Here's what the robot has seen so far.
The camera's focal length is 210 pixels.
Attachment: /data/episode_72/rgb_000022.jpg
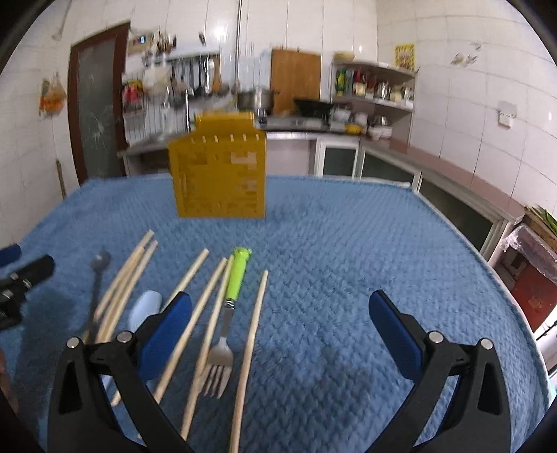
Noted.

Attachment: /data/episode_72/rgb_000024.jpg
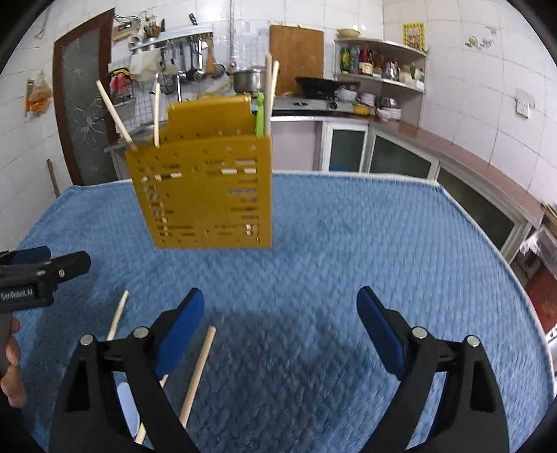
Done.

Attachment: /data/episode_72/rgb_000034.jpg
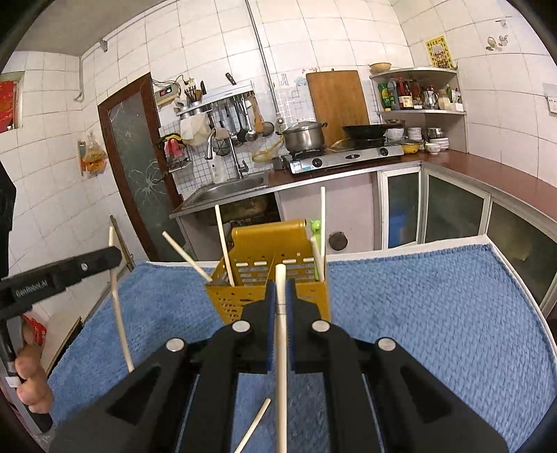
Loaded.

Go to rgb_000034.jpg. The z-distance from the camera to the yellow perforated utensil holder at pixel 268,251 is 29.9 cm.
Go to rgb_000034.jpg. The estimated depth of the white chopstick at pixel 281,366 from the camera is 10.0 cm.
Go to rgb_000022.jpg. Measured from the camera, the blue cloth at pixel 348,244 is 30.0 cm away.
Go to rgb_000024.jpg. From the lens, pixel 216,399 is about 11.8 cm away.
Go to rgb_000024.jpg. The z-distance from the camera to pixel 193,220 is 22.1 cm.
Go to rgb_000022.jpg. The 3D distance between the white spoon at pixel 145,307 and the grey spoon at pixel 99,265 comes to 12.3 cm.
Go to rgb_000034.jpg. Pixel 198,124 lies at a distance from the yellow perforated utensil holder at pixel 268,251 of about 135.0 cm.
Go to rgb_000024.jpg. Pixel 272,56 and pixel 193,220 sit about 155.1 cm from each other.
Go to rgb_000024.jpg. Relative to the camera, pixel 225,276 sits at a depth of 21.5 cm.
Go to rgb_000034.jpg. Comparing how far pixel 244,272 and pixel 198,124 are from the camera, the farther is pixel 198,124.
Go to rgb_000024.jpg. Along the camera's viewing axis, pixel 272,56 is 116.7 cm out.
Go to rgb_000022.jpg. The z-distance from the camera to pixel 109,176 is 142.9 cm.
